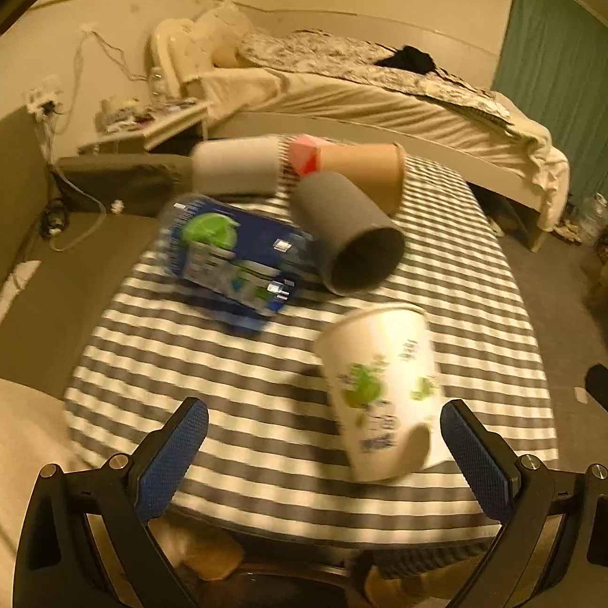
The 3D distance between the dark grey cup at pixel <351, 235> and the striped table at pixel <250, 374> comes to 4.5 inches.
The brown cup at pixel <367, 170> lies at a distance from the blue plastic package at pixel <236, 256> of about 6.7 inches.
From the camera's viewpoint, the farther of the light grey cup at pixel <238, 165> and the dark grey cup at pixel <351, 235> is the light grey cup.
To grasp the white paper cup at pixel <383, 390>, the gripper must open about 2.2 inches.
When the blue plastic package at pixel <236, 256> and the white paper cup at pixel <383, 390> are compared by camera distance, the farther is the blue plastic package.
